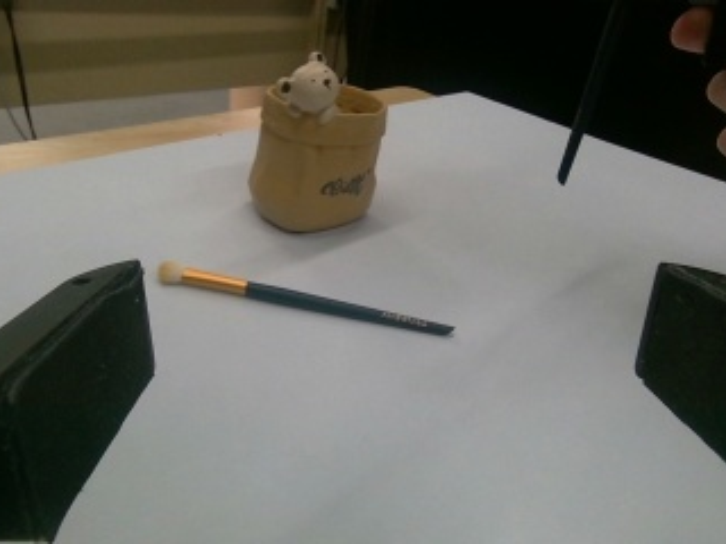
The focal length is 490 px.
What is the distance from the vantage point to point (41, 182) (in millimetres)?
316

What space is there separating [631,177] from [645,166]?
50mm

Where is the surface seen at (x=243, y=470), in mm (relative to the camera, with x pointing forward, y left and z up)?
(178, 44, -72)

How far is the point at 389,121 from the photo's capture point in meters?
0.534

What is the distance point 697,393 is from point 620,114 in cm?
98.2

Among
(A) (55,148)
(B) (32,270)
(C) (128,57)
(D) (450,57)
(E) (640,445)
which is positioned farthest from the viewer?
(C) (128,57)

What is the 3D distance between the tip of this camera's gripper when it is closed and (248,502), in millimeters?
106

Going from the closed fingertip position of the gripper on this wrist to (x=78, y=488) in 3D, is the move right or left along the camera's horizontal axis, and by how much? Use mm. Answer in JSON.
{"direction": "left", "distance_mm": 45}

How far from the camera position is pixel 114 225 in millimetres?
289

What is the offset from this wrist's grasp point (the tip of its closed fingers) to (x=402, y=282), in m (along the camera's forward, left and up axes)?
(0.180, -0.018, -0.004)

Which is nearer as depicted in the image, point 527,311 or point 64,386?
point 64,386

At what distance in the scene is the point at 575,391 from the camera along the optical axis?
24.0 centimetres

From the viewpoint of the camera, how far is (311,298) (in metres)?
0.255

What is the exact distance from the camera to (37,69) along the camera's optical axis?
1.291 m

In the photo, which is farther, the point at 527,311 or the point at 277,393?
the point at 527,311

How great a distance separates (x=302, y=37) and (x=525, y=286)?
1786mm

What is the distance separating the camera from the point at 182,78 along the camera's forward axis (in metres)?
1.598

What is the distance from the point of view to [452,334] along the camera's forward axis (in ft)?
0.851

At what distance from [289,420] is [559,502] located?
10.9 centimetres

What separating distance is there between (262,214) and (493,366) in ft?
0.556

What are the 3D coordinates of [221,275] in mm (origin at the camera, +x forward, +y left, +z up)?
(255, 74, -2)

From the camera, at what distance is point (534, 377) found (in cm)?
24.3

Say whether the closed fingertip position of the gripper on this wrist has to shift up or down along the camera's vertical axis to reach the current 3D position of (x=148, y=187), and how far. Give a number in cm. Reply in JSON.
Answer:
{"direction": "up", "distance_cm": 6.1}

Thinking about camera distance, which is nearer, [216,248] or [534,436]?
[534,436]

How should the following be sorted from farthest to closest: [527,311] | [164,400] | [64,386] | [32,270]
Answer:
[527,311]
[32,270]
[164,400]
[64,386]

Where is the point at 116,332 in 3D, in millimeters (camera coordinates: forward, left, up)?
(78, 40, -10)

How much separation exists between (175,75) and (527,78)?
111.3 centimetres
